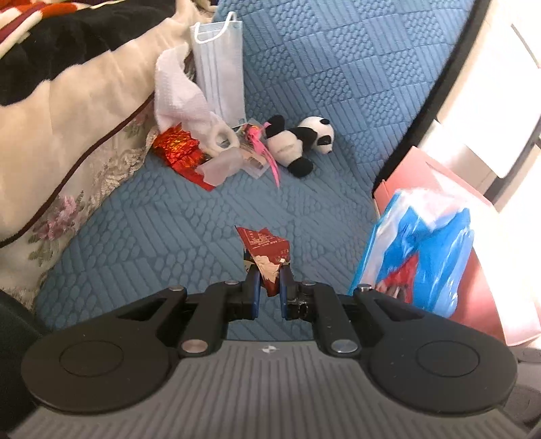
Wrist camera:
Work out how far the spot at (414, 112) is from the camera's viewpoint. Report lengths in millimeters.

Close to 337 mm.

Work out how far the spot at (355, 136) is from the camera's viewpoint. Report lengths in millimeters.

Close to 394 mm.

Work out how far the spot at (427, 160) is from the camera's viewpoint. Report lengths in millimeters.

Close to 372 mm.

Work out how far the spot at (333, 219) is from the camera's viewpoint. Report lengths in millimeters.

Close to 342 mm.

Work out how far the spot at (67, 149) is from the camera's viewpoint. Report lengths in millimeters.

Close to 137 mm.

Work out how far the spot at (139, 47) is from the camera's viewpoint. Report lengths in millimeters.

Close to 190 mm.

